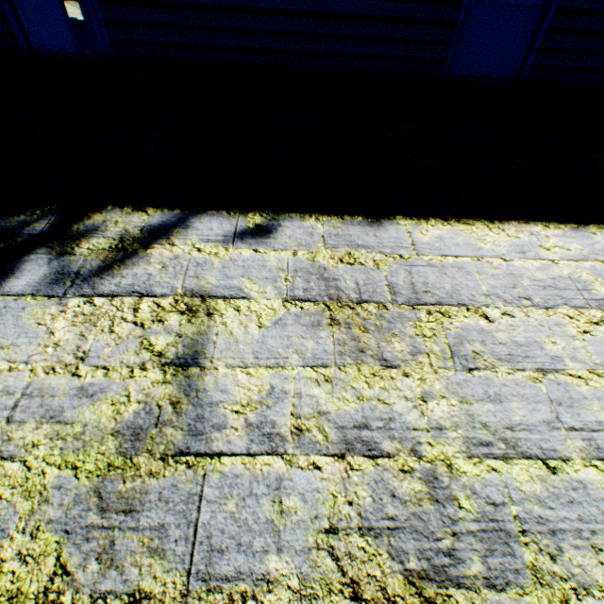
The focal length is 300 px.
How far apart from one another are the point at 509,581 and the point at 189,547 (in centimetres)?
106

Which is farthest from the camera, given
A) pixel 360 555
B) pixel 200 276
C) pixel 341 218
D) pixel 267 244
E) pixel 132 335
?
pixel 341 218

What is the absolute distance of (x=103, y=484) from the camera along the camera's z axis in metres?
1.10

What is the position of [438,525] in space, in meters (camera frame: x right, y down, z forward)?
(0.48, 0.79, 1.07)

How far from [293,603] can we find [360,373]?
819 millimetres

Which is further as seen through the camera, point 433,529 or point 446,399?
point 446,399

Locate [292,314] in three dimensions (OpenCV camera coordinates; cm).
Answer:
(-5, 7, 158)

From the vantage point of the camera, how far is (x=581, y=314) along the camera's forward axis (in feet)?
5.48

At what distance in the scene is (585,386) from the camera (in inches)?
55.7

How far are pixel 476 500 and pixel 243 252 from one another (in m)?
1.61

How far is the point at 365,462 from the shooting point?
1.18 m

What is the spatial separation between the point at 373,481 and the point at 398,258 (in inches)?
48.9

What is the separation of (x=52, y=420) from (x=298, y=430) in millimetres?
995

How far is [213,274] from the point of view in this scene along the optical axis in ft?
5.64

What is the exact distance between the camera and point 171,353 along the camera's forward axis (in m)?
1.42

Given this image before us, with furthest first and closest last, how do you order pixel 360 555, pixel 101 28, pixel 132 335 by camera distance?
1. pixel 101 28
2. pixel 132 335
3. pixel 360 555

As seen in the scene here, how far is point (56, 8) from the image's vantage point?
20.8 feet

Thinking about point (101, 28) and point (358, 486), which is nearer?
point (358, 486)

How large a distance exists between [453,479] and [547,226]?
193 cm

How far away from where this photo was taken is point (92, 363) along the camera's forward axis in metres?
1.37

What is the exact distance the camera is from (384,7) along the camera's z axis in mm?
3328

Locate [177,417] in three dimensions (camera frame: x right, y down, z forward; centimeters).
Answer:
(-51, 48, 125)
